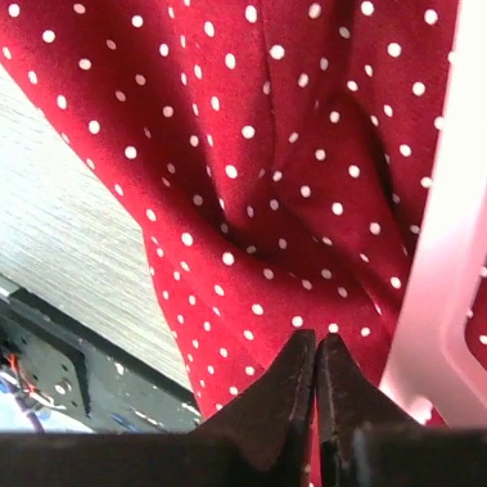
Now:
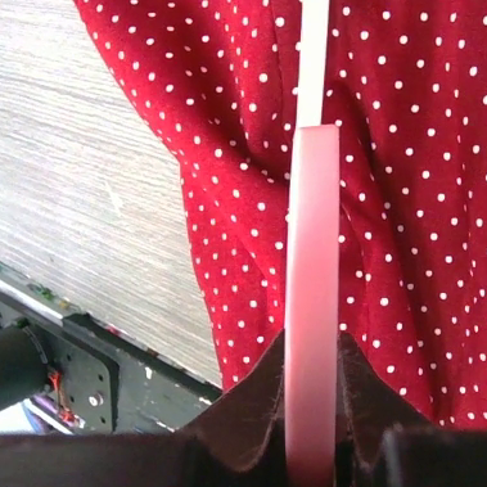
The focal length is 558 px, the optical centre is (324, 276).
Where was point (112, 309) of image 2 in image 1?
[66, 299]
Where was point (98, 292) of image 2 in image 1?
[46, 279]
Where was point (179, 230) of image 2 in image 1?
[138, 238]
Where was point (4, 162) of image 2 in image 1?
out of view
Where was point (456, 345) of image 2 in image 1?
out of view
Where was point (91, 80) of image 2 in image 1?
out of view
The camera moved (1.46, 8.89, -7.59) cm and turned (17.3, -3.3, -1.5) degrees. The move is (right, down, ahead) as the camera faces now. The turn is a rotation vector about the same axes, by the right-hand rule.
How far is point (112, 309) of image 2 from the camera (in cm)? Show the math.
In image 1: (66, 299)
Lens distortion: small
With the camera's turn undone = (66, 299) rotated by (-17.3, 3.3, 1.5) degrees = (88, 466)
Disparity in y = 466 − 309 = 157 px
Pixels from centre = 466 − 276 = 190 px
Depth = (focal length × move down − pixels from centre × move ahead) ÷ disparity = (558 × 8.89 − 190 × (-7.59)) ÷ 157 = (4960.62 − (-1442.1)) ÷ 157 = 6402.72 ÷ 157 = 40.8 cm
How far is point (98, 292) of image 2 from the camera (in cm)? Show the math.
In image 1: (46, 279)
Lens distortion: small
With the camera's turn undone = (46, 279) rotated by (-17.3, 3.3, 1.5) degrees = (71, 443)
Disparity in y = 443 − 292 = 151 px
Pixels from centre = 443 − 276 = 167 px
Depth = (focal length × move down − pixels from centre × move ahead) ÷ disparity = (558 × 8.89 − 167 × (-7.59)) ÷ 151 = (4960.62 − (-1267.53)) ÷ 151 = 6228.15 ÷ 151 = 41.2 cm
